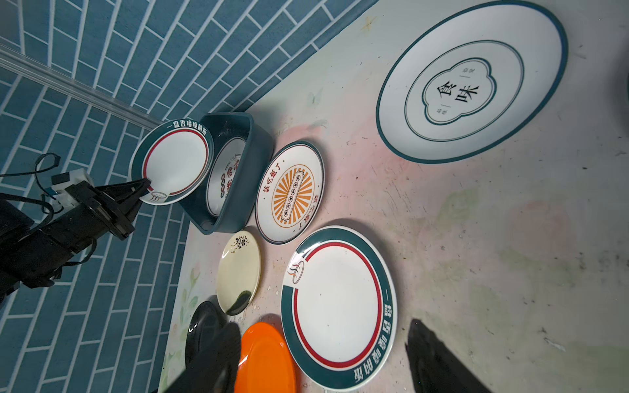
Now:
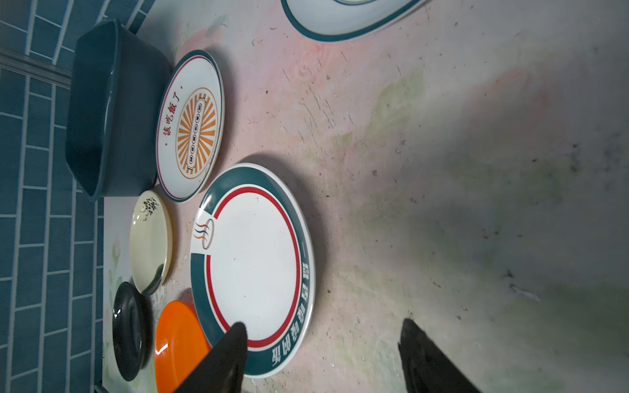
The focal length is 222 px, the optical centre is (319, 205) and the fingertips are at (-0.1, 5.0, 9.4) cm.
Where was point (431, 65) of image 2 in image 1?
[484, 186]
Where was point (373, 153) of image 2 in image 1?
[441, 234]
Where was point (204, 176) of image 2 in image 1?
[298, 228]
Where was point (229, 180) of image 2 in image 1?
[323, 235]
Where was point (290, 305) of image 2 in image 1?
[371, 335]
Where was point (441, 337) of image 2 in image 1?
[495, 372]
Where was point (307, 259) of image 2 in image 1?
[390, 302]
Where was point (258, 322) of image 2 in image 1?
[340, 347]
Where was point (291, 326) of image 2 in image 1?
[372, 352]
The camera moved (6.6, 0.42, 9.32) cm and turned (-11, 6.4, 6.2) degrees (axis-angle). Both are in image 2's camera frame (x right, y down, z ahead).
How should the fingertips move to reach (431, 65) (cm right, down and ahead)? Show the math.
In image 1: (484, 186)
Lens distortion: small, but non-square pixels can throw off triangulation
Depth ≈ 13.9 cm
Right of the camera ≈ 7.0 cm
Down from the camera ≈ -8.3 cm
Offset = (right, down, depth) - fingertips = (7.0, -8.3, 13.9) - (-0.1, 5.0, 9.4) = (7.1, -13.3, 4.5) cm
If I closed now, would that point be between the fingertips? no
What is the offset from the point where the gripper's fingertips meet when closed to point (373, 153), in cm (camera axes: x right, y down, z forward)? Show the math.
In image 1: (441, 234)
Lens distortion: small
Without the rotation = (441, 234) rotated by (11, -6.4, -6.2) degrees = (410, 180)
Shift in x = 410 - 373 = 37 px
Pixels from centre = 410 - 319 = 91 px
Depth = (focal length · move right - pixels from centre · move ahead) / shift = (222 · 6.6 - 91 · 9.32) / 37 = (1465.2 - 848.12) / 37 = 617.08 / 37 = 16.7 cm
Right of the camera ≈ 4.1 cm
Down from the camera ≈ -3.7 cm
Offset = (right, down, depth) - fingertips = (4.1, -3.7, 16.7) - (-0.1, 5.0, 9.4) = (4.2, -8.7, 7.3) cm
If I closed now, would that point be between the fingertips? no
